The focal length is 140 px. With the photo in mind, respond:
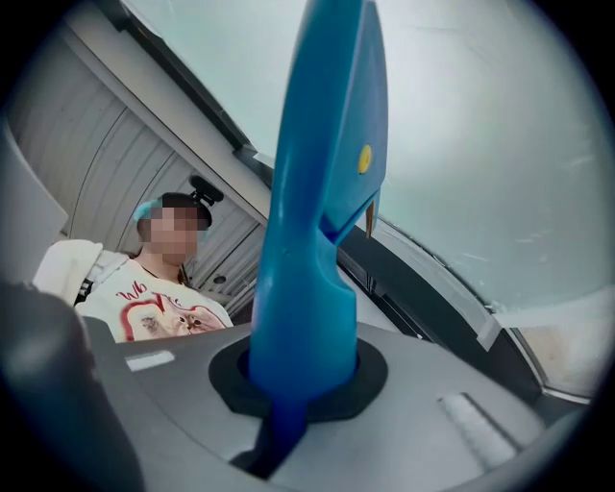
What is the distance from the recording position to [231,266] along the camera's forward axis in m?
2.429

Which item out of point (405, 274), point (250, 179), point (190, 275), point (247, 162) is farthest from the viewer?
point (190, 275)

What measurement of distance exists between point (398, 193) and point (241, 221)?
2.114m

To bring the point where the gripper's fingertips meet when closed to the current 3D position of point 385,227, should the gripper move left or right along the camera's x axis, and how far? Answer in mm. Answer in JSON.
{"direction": "right", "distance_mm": 207}

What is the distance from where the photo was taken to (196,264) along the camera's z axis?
1959 mm

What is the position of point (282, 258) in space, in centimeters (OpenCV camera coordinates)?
(-0.8, 0.7, 5.4)

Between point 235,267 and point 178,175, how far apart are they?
5.851ft

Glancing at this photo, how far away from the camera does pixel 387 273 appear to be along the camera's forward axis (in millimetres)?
293

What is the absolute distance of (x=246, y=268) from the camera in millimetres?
2702

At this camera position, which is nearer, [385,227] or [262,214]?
[385,227]

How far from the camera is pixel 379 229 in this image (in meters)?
0.336

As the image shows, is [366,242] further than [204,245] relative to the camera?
No

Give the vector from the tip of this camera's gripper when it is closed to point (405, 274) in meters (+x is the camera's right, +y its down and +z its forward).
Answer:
(0.227, 0.021, 0.168)

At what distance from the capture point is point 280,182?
0.167 feet

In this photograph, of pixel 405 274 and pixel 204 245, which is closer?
pixel 405 274

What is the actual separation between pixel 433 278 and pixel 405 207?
16.3cm

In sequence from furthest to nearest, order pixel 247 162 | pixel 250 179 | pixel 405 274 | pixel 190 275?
1. pixel 190 275
2. pixel 250 179
3. pixel 247 162
4. pixel 405 274

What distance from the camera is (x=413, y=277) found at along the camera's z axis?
265mm

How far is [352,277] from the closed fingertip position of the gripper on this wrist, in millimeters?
1185

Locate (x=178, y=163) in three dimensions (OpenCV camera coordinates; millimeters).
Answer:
(-1324, -805, 1131)

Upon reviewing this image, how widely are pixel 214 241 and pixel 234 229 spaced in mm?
356

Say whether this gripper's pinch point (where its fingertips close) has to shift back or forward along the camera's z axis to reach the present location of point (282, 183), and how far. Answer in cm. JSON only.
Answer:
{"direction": "back", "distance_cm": 5.6}

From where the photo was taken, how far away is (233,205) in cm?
181.3

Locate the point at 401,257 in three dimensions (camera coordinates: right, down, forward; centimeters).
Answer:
(21.6, 3.7, 29.0)

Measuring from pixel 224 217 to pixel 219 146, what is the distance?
0.978 metres

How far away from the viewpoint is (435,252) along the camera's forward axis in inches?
9.83

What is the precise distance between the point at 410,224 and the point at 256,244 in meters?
2.454
